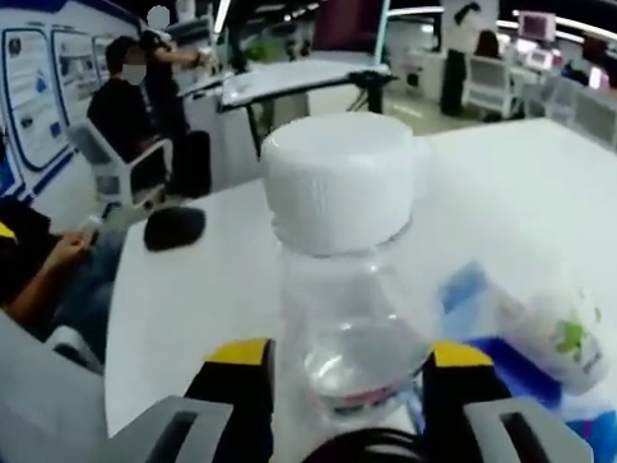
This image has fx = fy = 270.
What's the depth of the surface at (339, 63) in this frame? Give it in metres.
About 0.451 metres.

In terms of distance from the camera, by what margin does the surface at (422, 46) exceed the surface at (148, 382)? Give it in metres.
About 3.385 metres.

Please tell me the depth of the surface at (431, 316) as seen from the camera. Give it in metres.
About 0.198 metres.

